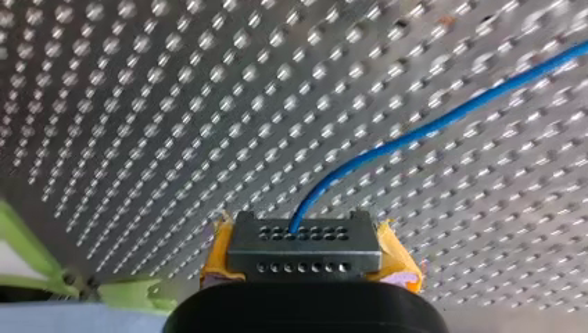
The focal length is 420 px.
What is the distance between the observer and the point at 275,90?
0.789 feet

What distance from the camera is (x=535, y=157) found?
0.24m

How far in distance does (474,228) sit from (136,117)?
23.8 centimetres

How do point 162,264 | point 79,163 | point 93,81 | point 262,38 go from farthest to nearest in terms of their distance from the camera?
point 162,264, point 79,163, point 93,81, point 262,38

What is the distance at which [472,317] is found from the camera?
1.166 feet

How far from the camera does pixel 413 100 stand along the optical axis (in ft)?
0.75

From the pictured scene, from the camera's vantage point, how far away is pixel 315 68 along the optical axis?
22.6 centimetres

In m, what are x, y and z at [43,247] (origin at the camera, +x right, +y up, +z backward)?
(-0.250, -0.069, -0.416)

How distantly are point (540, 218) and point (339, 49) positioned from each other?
170mm

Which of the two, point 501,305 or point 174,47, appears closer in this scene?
point 174,47

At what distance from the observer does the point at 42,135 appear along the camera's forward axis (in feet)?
1.00

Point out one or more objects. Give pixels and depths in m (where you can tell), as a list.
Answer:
- blue cable (431,128)
- perforated worktop (140,104): 0.267 m

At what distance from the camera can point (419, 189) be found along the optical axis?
271 millimetres

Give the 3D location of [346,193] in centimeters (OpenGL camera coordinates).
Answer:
(3.4, -1.1, -28.5)

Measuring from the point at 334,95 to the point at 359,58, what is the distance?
0.03m

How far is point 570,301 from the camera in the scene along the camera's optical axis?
31.7 centimetres

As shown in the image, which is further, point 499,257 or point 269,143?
point 499,257

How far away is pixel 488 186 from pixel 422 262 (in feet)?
0.29
